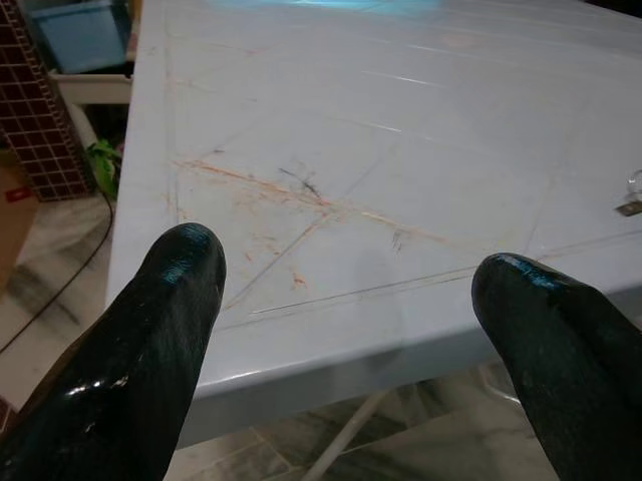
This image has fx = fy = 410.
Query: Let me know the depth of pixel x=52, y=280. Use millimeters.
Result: 1042
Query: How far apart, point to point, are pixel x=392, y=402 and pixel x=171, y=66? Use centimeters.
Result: 75.9
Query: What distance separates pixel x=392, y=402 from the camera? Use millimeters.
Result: 869
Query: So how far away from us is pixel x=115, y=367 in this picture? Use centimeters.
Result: 5.7
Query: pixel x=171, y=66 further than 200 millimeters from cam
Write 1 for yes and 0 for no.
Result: 1
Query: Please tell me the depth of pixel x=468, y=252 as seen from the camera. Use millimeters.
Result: 221
